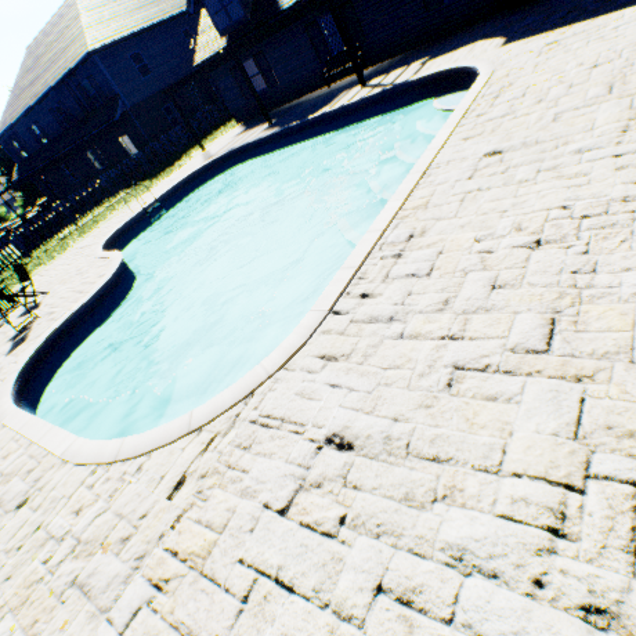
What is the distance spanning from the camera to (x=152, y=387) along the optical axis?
36.2ft

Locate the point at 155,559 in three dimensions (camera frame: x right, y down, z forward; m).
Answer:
(-1.31, 1.92, 3.68)

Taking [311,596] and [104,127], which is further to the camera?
[104,127]

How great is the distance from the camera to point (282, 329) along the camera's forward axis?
10332 mm

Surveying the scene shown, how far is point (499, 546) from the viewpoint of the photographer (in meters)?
2.63

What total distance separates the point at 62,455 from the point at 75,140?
31295 millimetres

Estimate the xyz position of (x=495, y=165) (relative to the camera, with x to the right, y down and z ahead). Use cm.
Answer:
(250, -217, 615)

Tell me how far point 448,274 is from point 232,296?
359 inches

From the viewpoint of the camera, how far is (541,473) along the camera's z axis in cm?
282

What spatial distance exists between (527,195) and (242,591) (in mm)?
4908

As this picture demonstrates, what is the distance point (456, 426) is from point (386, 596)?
3.95ft

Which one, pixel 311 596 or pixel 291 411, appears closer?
pixel 311 596

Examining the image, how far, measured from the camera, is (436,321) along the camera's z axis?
14.0ft

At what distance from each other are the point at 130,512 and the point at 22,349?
7421 millimetres

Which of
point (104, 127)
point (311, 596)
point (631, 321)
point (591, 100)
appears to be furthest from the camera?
point (104, 127)

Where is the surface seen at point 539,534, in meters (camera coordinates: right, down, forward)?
(1.23, 1.19, 2.58)

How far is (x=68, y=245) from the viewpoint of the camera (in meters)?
18.3

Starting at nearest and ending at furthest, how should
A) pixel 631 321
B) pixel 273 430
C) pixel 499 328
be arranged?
1. pixel 631 321
2. pixel 499 328
3. pixel 273 430

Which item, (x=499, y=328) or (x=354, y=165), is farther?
(x=354, y=165)

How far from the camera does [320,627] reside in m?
2.75

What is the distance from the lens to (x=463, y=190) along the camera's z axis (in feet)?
19.7

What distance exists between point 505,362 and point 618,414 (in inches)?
32.9

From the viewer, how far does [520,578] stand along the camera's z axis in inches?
97.4
